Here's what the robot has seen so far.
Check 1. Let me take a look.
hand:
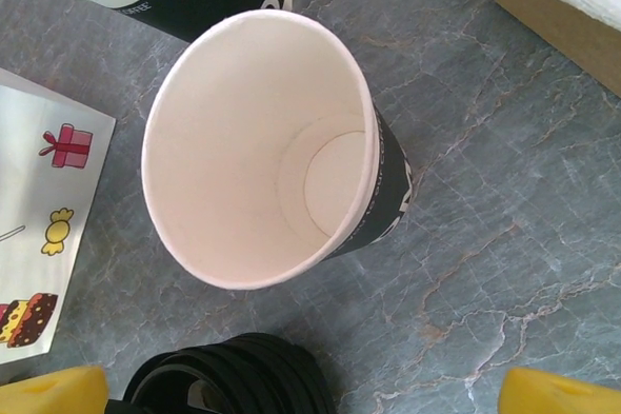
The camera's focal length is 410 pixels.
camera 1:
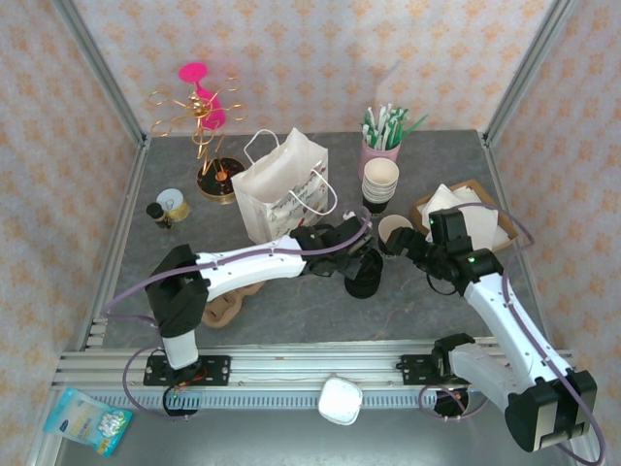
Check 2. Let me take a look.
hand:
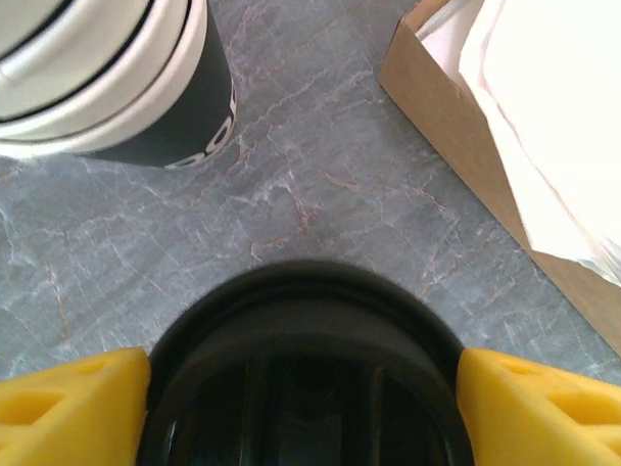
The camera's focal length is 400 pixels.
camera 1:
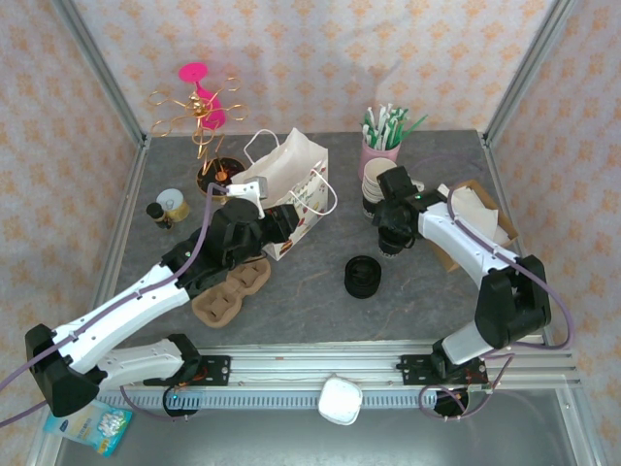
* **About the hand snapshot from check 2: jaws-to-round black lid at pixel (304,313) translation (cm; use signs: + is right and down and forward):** (+0.0, -1.5, +0.1)
